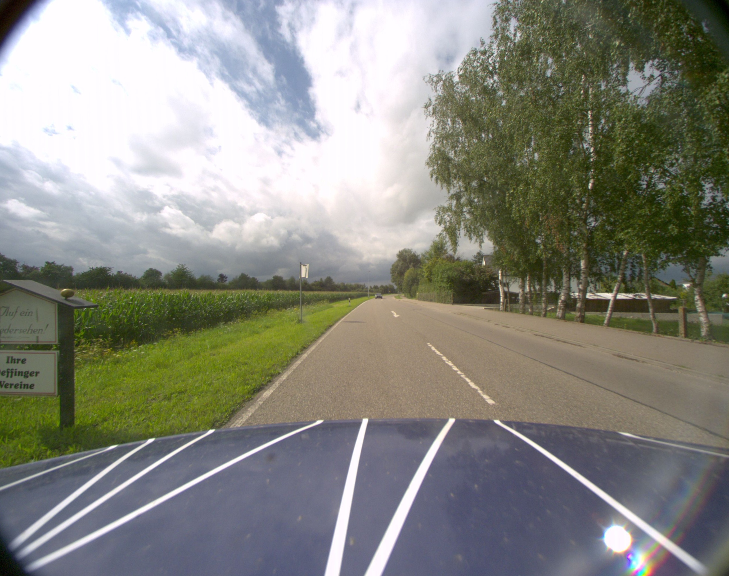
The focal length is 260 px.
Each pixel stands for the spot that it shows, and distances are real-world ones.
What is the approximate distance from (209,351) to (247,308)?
10.4m

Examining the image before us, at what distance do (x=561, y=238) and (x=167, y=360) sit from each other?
12040mm

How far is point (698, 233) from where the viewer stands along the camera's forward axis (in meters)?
6.36

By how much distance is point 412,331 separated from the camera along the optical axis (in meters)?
10.1

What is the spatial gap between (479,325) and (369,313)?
8889 mm

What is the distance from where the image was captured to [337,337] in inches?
367

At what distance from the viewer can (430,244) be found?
136 feet

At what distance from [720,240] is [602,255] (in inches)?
109

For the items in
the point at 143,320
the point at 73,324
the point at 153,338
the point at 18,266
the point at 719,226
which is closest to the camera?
the point at 73,324

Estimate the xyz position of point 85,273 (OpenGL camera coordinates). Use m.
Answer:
(-86.37, 5.46, -78.94)

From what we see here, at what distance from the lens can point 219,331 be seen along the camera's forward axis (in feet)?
38.2

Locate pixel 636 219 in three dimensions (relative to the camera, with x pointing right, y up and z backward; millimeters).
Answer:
(6971, 1836, -6595)

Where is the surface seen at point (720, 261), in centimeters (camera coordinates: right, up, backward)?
(846, 71, -611)

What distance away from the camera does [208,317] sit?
43.4ft

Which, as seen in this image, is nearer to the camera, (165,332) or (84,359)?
(84,359)

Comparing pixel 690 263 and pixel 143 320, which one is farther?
pixel 143 320

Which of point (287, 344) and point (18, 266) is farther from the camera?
point (18, 266)

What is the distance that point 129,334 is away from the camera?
8777 mm

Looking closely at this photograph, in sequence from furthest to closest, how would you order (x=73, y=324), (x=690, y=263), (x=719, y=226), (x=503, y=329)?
(x=503, y=329) → (x=690, y=263) → (x=719, y=226) → (x=73, y=324)

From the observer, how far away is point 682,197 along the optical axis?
6.23m

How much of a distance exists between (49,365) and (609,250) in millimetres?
13633

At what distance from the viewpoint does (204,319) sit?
42.2 ft

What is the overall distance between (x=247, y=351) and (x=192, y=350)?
160 cm
